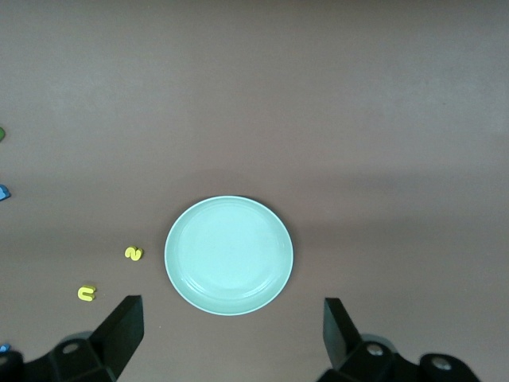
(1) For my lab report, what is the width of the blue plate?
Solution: 19.7 cm
